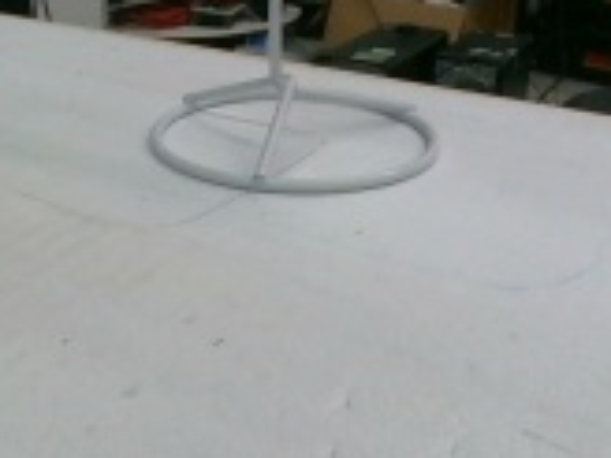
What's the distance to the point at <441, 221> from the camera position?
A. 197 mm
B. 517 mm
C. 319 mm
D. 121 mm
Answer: C.
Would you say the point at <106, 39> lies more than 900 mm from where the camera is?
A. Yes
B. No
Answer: B.
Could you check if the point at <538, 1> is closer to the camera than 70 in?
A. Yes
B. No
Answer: B.
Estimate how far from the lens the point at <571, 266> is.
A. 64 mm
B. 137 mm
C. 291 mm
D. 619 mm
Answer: C.
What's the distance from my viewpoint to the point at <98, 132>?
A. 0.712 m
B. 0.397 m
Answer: B.
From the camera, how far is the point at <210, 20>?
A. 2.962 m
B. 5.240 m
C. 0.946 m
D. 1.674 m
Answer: A.
